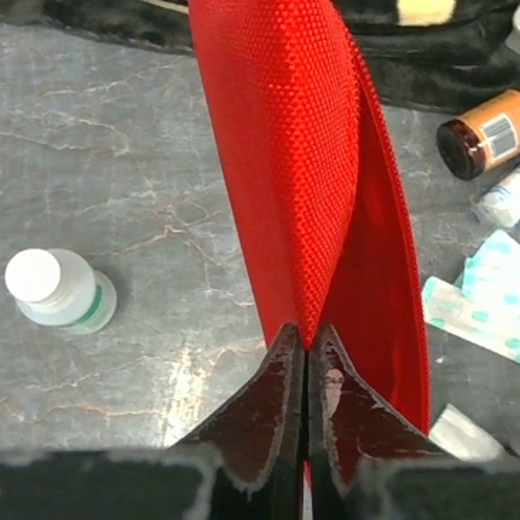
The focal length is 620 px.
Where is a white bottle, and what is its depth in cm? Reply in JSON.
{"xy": [64, 294], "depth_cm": 33.9}
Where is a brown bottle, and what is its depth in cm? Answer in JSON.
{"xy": [496, 131], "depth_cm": 42.0}
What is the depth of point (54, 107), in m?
0.45
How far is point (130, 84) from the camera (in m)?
0.45
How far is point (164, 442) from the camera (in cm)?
41.0
